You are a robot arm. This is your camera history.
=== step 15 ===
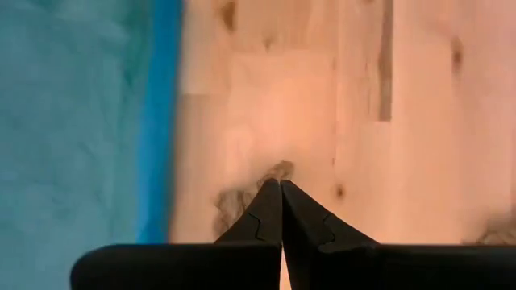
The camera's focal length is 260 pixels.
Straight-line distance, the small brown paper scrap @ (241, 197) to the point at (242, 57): 116 mm.
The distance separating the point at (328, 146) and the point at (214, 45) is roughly 127 mm.
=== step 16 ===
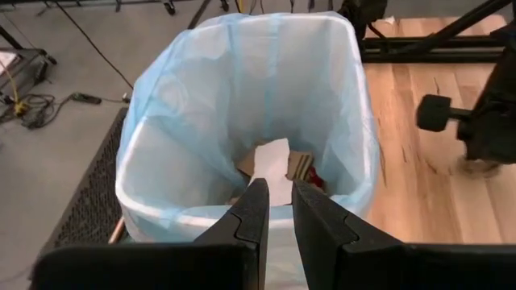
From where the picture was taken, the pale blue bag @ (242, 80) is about 307 mm away.
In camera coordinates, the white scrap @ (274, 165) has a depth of 357 mm.
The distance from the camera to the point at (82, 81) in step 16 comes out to 2244 mm.
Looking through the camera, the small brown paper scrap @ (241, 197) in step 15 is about 208 mm away.
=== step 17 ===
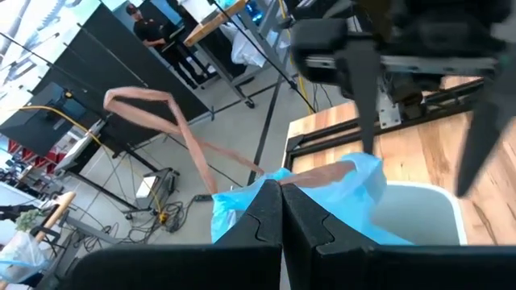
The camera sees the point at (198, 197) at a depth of 2576 mm.
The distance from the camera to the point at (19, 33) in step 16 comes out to 2936 mm.
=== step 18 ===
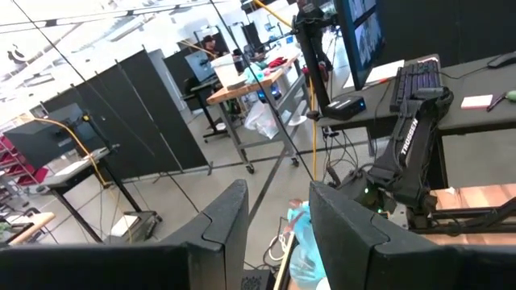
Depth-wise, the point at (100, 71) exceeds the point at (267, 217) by 995 mm.
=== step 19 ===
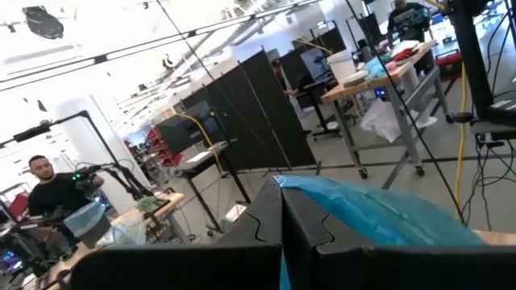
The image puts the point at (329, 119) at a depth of 4587 mm.
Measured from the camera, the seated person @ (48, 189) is 2400 mm away.
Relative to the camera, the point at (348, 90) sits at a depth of 2501 mm.
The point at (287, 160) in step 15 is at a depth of 208 mm.
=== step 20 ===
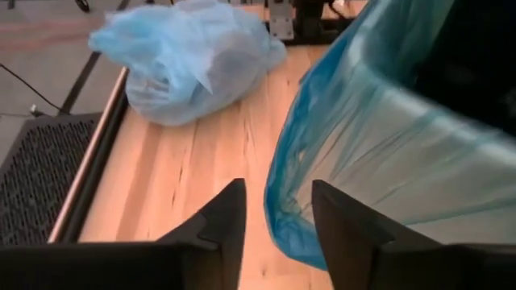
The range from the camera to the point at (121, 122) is 487 mm.
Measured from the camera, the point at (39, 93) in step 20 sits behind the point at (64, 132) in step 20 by 990 mm.
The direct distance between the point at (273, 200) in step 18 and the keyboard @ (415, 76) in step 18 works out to 1782 mm.
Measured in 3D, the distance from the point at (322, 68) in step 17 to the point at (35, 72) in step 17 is 4597 mm.
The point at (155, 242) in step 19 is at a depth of 2263 mm.
